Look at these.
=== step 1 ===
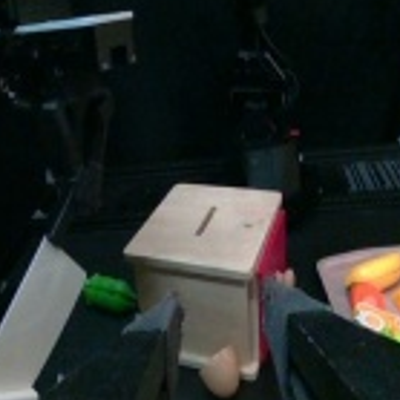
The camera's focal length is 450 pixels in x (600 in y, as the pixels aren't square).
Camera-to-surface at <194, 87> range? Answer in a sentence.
It's roughly 914 mm from the lens.
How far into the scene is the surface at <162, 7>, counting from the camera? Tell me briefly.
Looks like 873 mm.
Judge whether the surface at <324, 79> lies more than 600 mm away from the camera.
yes
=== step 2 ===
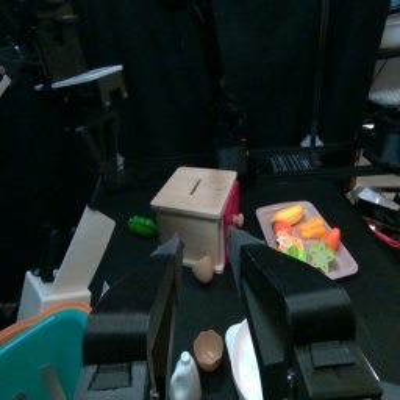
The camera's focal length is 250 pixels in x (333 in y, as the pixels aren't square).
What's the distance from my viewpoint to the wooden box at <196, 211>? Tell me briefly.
Around 470 mm.
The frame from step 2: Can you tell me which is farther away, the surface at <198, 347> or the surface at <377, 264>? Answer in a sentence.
The surface at <377, 264>, it's more distant.
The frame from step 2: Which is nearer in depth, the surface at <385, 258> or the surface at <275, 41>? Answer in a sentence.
The surface at <385, 258> is nearer.
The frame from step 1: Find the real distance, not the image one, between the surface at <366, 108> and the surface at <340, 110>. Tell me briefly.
Approximately 50 mm.
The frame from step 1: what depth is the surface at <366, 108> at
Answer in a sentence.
I'd say 881 mm.
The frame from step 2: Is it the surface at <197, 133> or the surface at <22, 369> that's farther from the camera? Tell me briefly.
The surface at <197, 133>.
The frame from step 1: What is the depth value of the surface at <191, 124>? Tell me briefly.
Maybe 934 mm.
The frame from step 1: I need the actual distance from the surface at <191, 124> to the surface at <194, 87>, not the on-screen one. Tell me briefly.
Estimated: 57 mm.
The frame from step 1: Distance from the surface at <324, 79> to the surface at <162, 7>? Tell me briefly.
Close to 325 mm.
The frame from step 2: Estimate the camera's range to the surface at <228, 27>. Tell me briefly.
Looks like 786 mm.
